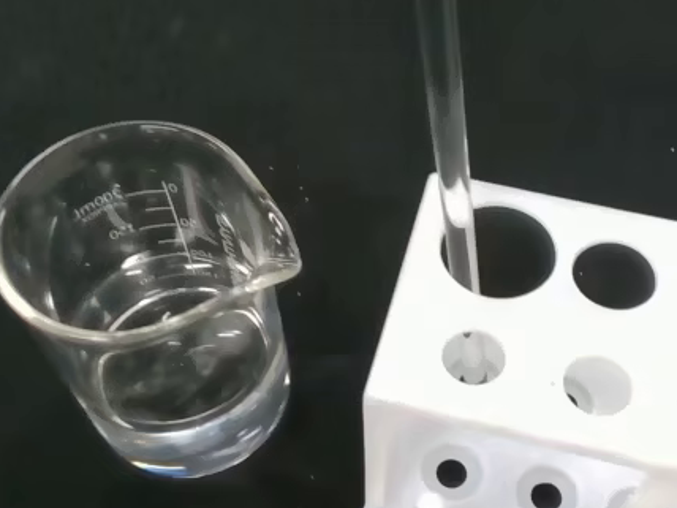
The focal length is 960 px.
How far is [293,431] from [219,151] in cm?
10.6

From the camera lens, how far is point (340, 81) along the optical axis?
0.40 m

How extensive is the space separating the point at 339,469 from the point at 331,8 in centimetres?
21.0

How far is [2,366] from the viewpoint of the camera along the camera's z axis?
1.100 ft

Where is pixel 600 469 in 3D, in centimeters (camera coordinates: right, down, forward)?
(8.2, 6.8, 29.8)

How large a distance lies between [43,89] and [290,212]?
11.8 centimetres

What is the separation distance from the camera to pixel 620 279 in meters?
0.25

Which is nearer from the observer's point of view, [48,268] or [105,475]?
[48,268]

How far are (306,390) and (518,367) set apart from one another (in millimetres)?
112

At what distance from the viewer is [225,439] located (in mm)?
291

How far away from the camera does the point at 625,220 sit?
25.2 cm

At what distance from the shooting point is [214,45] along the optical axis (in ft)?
1.36

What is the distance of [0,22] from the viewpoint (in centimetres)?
42.4

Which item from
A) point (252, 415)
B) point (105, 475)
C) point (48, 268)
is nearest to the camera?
point (48, 268)

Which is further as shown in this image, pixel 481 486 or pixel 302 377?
pixel 302 377

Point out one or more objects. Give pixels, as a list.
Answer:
- clear glass rod (442, 75)
- beaker (147, 296)

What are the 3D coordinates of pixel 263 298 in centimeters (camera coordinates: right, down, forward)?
(-2.1, 1.2, 27.0)

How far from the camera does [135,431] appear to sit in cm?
27.8
